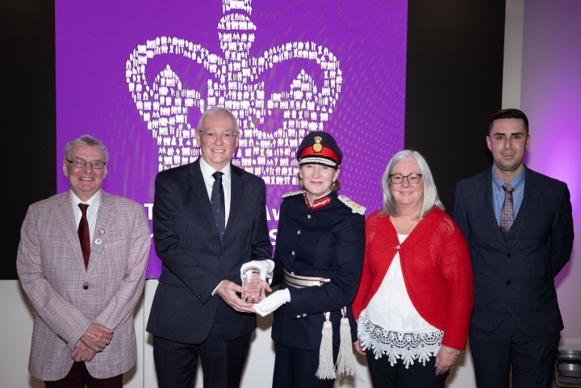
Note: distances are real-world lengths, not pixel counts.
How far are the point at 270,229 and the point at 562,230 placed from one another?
1.95 meters

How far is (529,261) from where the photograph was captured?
2529 mm

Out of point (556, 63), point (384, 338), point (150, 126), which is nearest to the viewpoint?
point (384, 338)

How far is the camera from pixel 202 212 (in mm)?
2301

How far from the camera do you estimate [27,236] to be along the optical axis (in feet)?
7.98

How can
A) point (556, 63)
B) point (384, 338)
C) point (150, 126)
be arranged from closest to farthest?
point (384, 338) < point (150, 126) < point (556, 63)

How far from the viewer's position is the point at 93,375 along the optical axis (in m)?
2.39

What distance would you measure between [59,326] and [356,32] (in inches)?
111

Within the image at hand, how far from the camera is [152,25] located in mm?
3449

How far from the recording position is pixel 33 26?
3346 mm

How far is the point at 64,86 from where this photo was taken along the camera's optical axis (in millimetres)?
3367

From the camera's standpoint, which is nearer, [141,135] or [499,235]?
[499,235]

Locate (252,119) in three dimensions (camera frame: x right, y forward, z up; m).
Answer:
(-0.29, 3.55, 0.57)

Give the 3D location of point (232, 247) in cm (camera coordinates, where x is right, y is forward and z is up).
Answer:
(-29, 233, -27)

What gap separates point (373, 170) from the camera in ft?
12.0

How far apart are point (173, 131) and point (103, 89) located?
0.59m

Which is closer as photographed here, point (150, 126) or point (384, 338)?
point (384, 338)

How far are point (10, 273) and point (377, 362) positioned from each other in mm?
2732

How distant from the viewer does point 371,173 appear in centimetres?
366

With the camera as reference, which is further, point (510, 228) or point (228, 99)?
point (228, 99)

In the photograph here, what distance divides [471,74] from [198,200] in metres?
2.47

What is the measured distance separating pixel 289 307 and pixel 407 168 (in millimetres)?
906

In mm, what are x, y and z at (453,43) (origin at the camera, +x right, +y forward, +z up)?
(1263, 3613, 1169)
